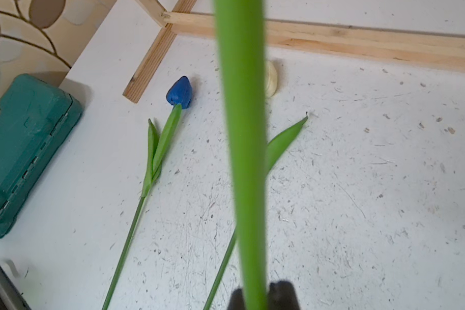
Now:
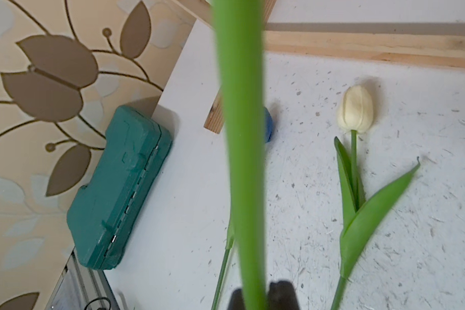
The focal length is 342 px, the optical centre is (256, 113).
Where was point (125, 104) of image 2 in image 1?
[27, 73]
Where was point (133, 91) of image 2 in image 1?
[37, 62]
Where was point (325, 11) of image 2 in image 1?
hidden
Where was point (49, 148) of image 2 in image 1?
out of view
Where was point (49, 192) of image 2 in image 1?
out of view
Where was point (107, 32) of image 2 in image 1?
out of view
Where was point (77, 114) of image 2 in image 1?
out of view
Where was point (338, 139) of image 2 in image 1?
hidden
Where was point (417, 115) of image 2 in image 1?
[307, 85]
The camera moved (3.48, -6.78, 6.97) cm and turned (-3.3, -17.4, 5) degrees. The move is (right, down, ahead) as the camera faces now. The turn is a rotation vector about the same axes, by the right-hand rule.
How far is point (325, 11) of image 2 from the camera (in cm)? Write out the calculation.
Same point in image 1: hidden, so can't triangulate
Depth by eye ≈ 44.3 cm
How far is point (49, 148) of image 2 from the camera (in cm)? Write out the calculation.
Same point in image 1: out of view, so can't triangulate
Depth by eye ≈ 66.2 cm
